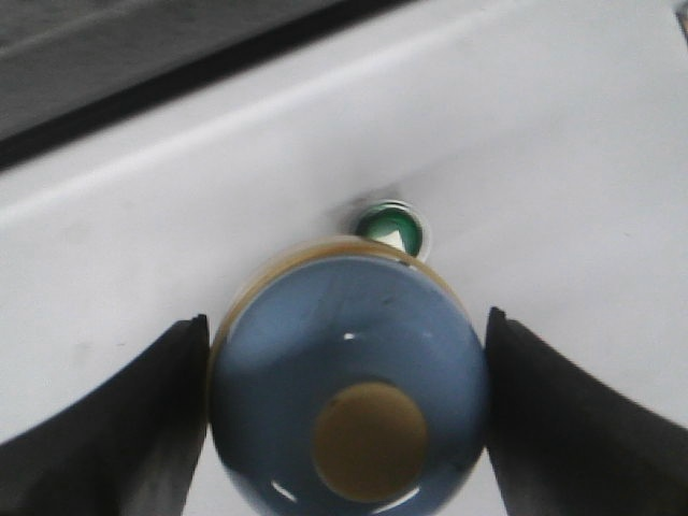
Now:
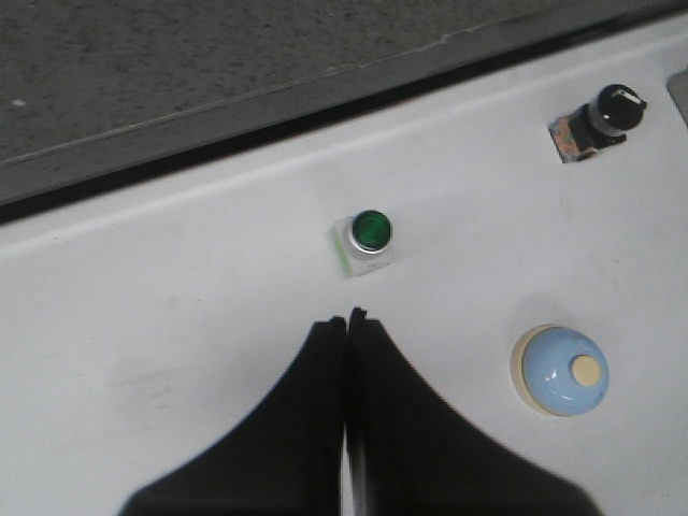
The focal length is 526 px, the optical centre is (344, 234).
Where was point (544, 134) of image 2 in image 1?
[668, 23]
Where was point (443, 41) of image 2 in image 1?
out of view
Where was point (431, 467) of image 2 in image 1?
on the gripper
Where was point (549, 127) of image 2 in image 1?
[677, 11]
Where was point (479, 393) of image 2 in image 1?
hidden
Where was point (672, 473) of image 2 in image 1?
out of view
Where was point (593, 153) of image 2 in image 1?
out of view
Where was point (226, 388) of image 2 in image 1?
hidden
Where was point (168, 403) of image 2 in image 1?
hidden
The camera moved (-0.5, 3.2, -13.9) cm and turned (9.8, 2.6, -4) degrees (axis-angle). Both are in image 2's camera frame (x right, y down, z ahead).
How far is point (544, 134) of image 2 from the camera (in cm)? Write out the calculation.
In image 1: (668, 23)
Lens distortion: small
Corrected for the turn = (668, 23) rotated by (-9.8, -2.6, 4) degrees = (632, 146)
Shift in x = 632 - 544 = 88 px
Pixels from centre = 632 - 344 = 288 px
Depth = (focal length * move right - pixels from centre * move ahead) / shift = (526 * (-0.5) - 288 * (-13.9)) / 88 = (-263 - (-4003.2)) / 88 = 3740.2 / 88 = 42.5 cm
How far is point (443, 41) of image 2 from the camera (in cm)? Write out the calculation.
In image 1: out of view, so can't triangulate
Depth ≈ 32.1 cm
